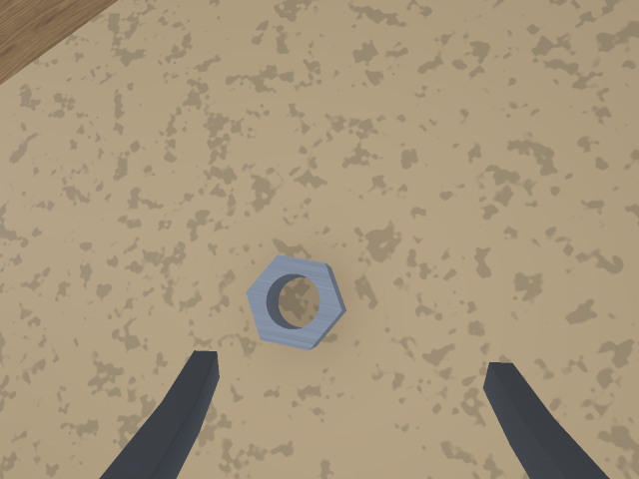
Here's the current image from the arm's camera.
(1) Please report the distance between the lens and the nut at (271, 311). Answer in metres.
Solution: approx. 0.179m
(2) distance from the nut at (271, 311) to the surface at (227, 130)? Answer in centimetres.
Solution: approx. 10.4cm
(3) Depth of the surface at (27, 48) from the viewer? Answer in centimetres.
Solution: approx. 147.0cm
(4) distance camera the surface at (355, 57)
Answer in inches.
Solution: approx. 8.3in
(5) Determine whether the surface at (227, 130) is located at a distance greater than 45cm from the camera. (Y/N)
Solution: N
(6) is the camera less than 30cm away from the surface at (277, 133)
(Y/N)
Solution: Y
